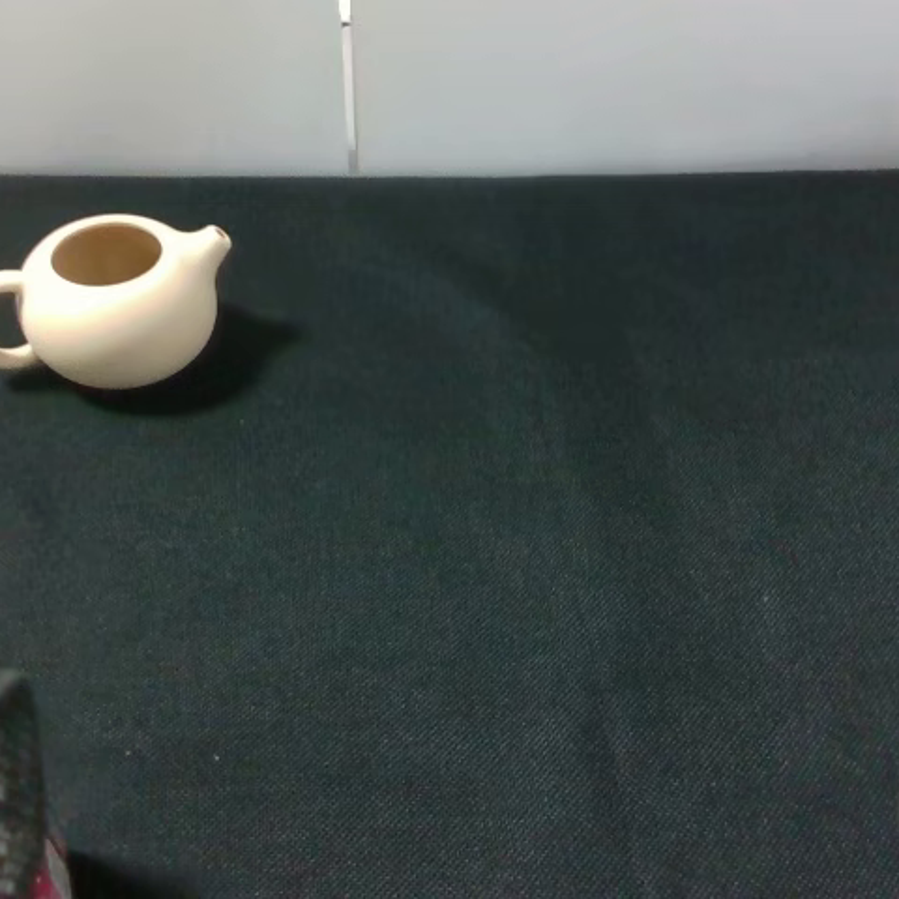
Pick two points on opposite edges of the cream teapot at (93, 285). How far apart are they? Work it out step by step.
Real size ≈ 7.9 cm
Edges: (80, 384), (103, 215)
Size in pixels = √((103 − 80)² + (384 − 215)²) = 171 px
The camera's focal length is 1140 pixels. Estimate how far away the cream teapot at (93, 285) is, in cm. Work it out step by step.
Depth = focal length × real size ÷ size in pixels = 1140 × 7.9 ÷ 171 = 52.7 cm
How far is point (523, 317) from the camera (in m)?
0.58
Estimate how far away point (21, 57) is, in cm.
60.3
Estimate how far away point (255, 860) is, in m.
0.38
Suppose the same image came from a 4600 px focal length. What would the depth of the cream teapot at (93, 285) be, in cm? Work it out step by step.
Depth = focal length × real size ÷ size in pixels = 4600 × 7.9 ÷ 171 = 212.5 cm
